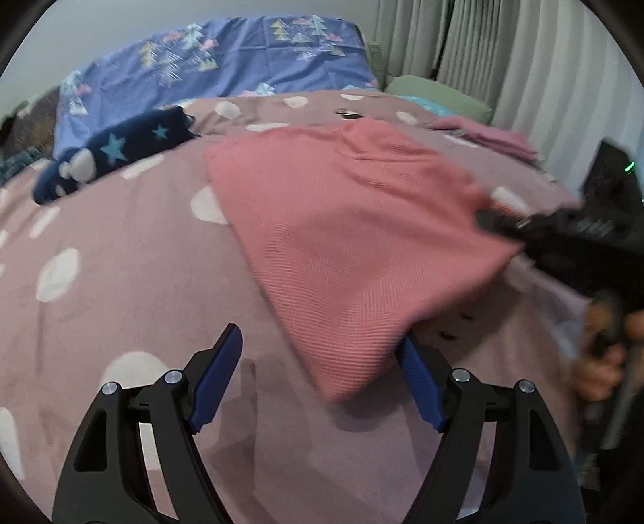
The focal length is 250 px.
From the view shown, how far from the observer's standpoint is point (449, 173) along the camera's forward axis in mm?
173

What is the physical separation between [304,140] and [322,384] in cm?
22.2

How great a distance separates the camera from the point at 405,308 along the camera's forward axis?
107 mm

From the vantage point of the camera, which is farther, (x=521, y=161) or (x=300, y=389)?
(x=521, y=161)

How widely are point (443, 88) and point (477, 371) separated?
118.4 cm

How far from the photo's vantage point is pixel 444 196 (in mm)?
167

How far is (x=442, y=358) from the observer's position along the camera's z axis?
0.081m

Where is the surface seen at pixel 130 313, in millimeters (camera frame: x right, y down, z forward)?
(-133, 37, 136)

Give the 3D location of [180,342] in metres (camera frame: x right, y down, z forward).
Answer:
(-0.084, 0.049, 0.129)

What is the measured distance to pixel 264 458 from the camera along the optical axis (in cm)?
9.2

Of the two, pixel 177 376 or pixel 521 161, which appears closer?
pixel 177 376

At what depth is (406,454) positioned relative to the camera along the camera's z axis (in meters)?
0.094

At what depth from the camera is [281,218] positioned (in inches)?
6.03

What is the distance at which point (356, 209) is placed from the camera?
0.158 metres

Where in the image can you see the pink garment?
(346, 238)

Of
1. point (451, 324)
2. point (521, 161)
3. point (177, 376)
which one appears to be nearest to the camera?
point (177, 376)

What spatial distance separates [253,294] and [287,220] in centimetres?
5.2

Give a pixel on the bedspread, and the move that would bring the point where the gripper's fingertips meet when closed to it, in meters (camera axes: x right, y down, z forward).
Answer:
(120, 250), offset (-0.178, -0.045, 0.041)

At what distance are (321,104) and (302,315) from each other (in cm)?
69.3
